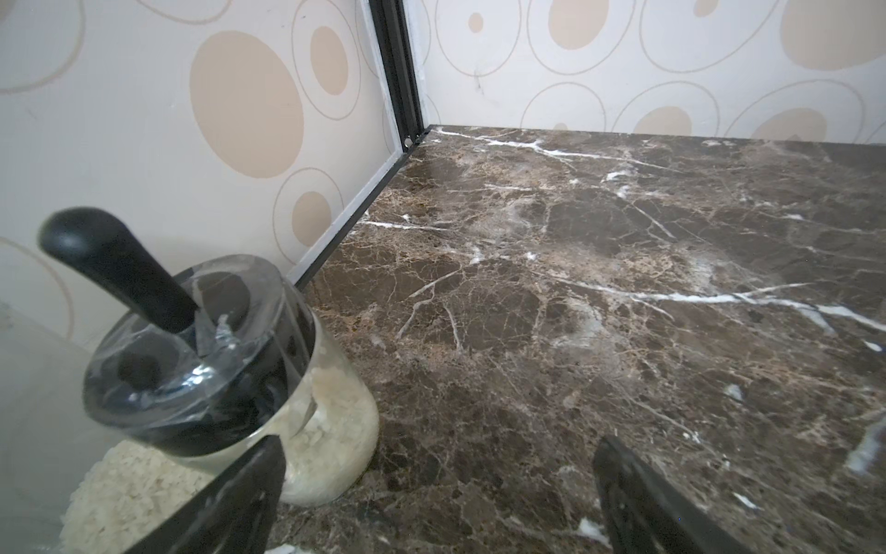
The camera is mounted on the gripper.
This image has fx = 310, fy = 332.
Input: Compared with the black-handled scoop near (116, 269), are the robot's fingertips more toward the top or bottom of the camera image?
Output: bottom
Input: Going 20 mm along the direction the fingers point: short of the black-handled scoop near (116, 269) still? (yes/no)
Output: no
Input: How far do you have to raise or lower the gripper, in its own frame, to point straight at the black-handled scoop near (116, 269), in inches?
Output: up: 2.1 in
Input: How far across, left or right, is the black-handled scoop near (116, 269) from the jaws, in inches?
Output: left: 3.2 in
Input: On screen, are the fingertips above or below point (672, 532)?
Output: above
